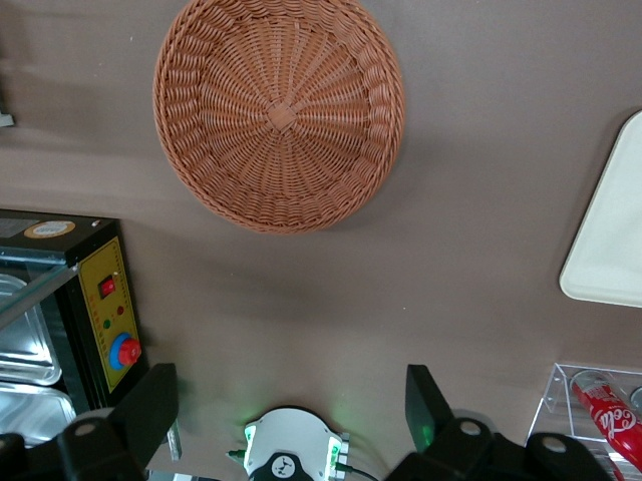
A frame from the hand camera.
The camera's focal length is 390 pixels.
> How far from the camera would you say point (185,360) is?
It's 27.8 inches away.
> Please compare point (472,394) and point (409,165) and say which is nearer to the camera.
It looks like point (409,165) is nearer.
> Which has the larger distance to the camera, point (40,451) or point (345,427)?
Point (345,427) is the more distant one.
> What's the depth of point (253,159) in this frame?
20.3 inches or so.
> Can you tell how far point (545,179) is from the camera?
Its depth is about 19.7 inches.
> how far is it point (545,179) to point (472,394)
That's roughly 15.0 inches.
